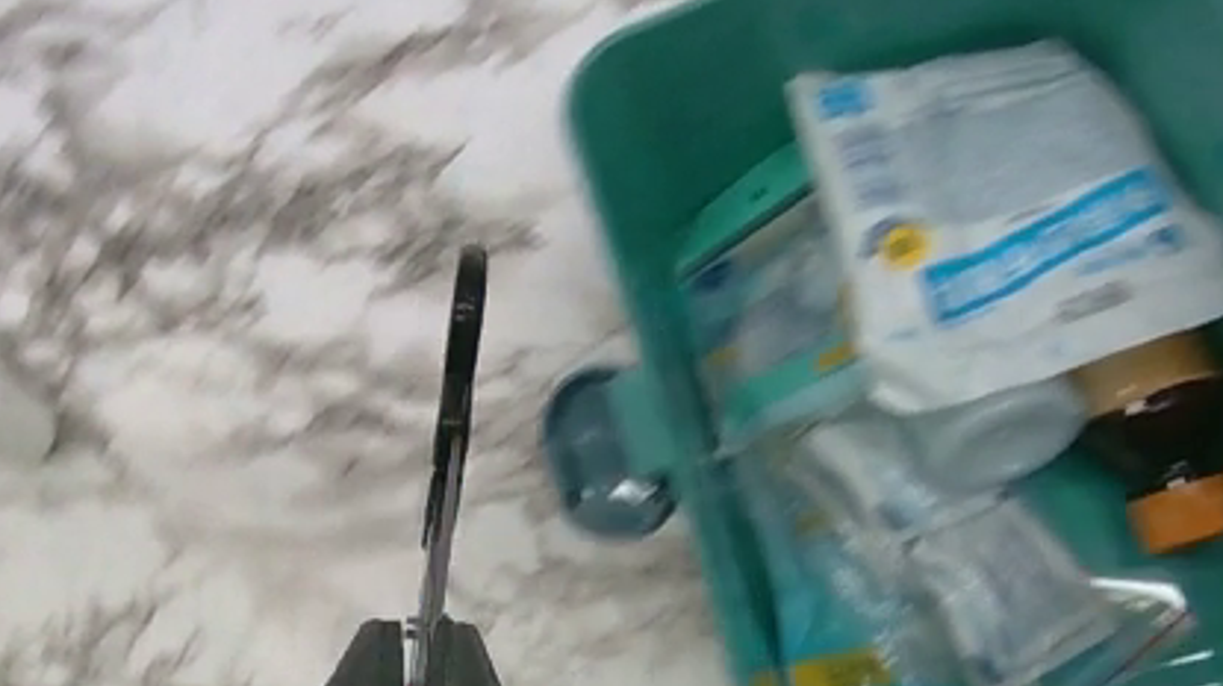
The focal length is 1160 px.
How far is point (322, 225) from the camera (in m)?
0.484
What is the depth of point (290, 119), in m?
0.500
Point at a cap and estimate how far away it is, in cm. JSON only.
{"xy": [1195, 510], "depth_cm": 32.4}
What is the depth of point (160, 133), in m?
0.524
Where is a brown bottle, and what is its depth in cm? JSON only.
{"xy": [1162, 404], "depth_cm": 32.5}
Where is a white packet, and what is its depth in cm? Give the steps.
Location: (1012, 222)
Endpoints: (842, 250), (1160, 161)
Size in pixels = √((1160 − 842)² + (250 − 161)²) = 330 px
True size ≈ 9.1 cm
Distance = focal length × true size ÷ size in pixels = 1160 × 9.1 ÷ 330 = 32.0 cm
